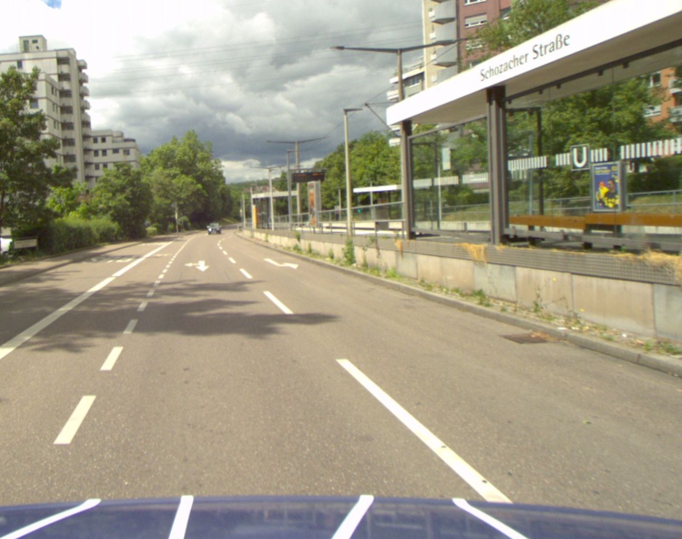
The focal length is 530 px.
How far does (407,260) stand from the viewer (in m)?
13.0

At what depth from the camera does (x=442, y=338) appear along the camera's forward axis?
8077 mm

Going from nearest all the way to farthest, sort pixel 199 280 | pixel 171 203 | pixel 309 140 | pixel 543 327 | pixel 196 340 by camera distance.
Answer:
pixel 196 340 → pixel 543 327 → pixel 199 280 → pixel 309 140 → pixel 171 203

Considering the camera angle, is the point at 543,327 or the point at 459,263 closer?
the point at 543,327

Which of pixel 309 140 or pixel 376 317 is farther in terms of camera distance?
pixel 309 140

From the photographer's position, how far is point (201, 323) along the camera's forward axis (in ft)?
28.5

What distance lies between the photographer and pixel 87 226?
3170 centimetres

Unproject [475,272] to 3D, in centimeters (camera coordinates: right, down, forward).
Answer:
(210, 2, 1026)

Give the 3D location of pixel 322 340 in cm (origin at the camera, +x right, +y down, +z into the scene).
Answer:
(-37, 98, 767)

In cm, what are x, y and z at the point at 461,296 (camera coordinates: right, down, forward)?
(195, 47, 1070)

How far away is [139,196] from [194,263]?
2882cm

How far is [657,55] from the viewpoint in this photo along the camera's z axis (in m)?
7.39

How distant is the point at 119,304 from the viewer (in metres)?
10.5

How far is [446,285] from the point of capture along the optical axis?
1110 cm

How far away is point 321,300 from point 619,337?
5.45m

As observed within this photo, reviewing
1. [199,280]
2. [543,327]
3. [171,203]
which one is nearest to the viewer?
[543,327]

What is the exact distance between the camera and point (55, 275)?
54.3 ft

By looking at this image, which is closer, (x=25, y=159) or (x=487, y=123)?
(x=487, y=123)

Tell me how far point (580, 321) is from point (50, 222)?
2498cm

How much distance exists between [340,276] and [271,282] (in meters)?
2.29

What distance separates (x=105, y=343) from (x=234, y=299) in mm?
4520

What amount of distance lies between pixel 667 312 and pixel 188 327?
19.3 feet

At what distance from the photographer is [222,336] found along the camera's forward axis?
25.5 ft
